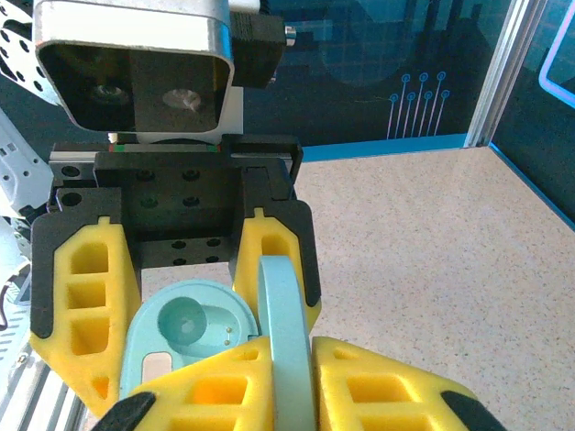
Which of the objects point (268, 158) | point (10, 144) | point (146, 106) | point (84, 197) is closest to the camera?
point (146, 106)

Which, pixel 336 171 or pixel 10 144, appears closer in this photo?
pixel 10 144

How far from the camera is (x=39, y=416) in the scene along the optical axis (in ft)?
1.247

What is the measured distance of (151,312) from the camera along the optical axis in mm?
108

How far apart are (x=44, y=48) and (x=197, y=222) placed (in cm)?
8.8

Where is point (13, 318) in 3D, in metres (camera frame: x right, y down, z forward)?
(-0.364, 0.137, 0.472)

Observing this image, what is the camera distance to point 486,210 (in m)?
0.609

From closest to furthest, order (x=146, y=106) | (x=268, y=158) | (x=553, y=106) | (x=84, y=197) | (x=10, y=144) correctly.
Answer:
(x=146, y=106)
(x=84, y=197)
(x=268, y=158)
(x=10, y=144)
(x=553, y=106)

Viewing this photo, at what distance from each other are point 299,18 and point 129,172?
60.7 cm

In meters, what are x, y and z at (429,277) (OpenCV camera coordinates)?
(0.202, 0.088, 0.505)

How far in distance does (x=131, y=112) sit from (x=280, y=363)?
77 mm

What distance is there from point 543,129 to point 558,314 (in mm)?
367

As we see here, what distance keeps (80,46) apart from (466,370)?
0.464m

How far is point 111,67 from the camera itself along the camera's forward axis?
0.268ft

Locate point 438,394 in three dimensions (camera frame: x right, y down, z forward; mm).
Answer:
(26, 31, 61)

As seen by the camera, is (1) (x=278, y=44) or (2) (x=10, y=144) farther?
(2) (x=10, y=144)

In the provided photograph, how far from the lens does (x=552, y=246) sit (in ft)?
1.783

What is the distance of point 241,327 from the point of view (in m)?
0.111

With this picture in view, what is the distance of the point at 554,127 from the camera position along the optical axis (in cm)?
62.6

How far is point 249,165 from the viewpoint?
13.9cm

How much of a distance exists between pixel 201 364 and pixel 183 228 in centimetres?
8.8

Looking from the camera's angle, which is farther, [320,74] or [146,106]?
[320,74]

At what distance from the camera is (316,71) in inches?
27.34
